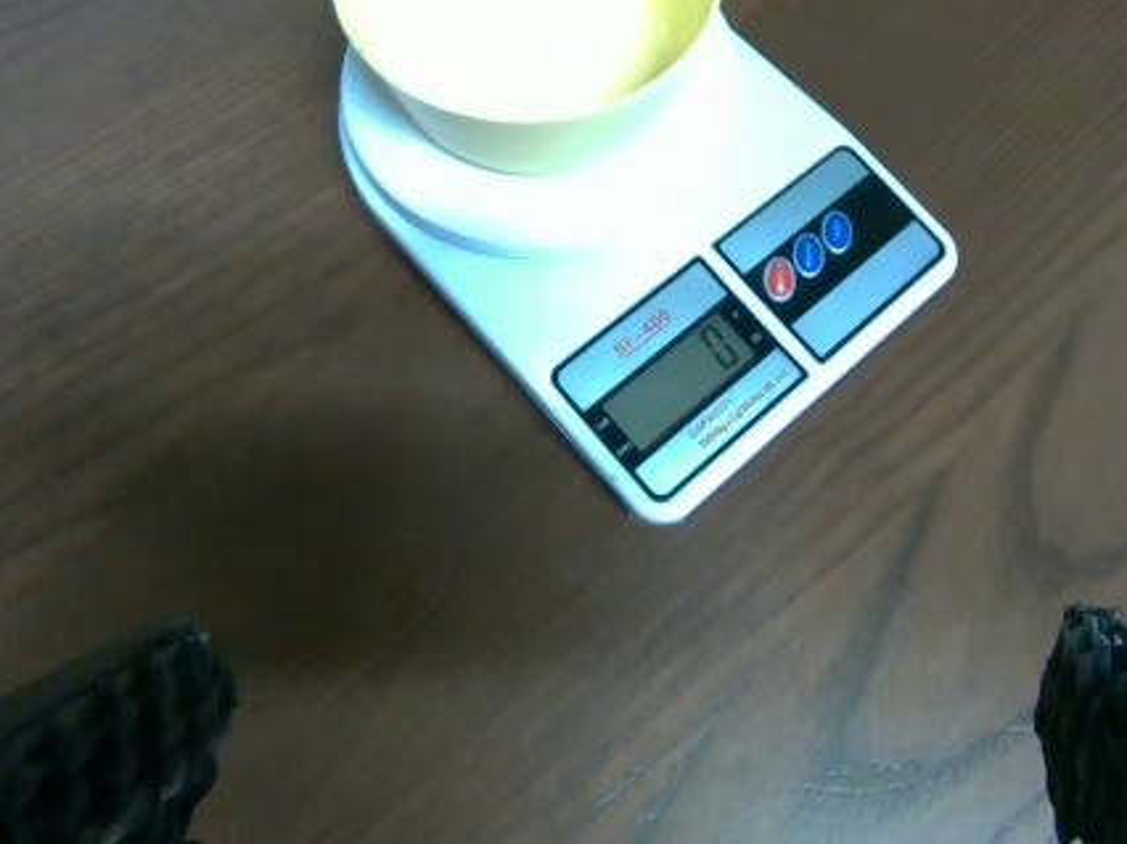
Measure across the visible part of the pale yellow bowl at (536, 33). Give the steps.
Actual size: about 10.6 cm
Edge pixels: (347, 33), (702, 33)
Size in pixels = 702 - 347 = 355 px
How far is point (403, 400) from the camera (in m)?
0.293
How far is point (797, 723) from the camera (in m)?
0.259
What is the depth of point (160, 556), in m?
0.270
